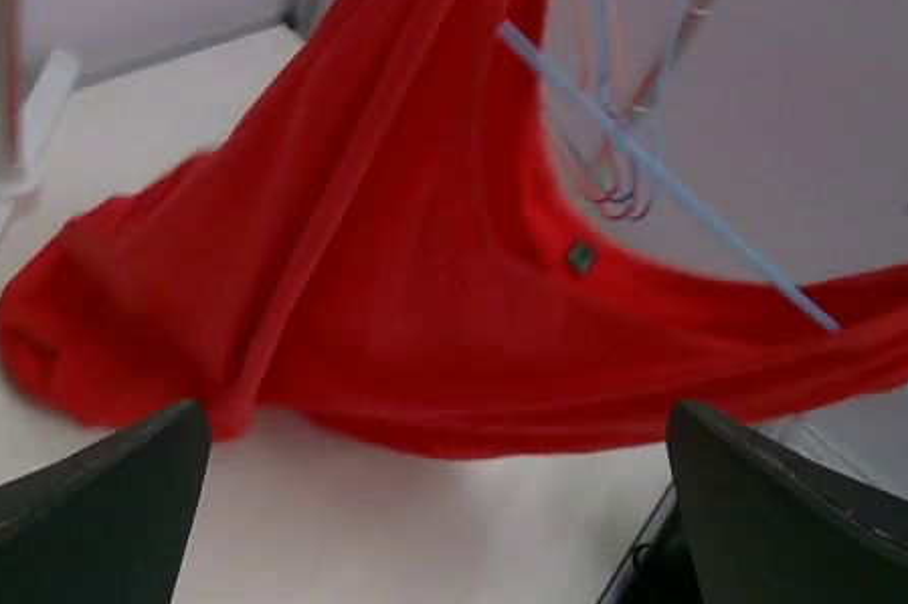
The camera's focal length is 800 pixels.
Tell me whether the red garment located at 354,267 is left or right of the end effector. left
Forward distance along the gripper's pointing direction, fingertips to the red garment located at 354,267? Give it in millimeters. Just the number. 236
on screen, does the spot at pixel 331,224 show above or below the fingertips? above
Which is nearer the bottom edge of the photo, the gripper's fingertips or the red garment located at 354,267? the gripper's fingertips
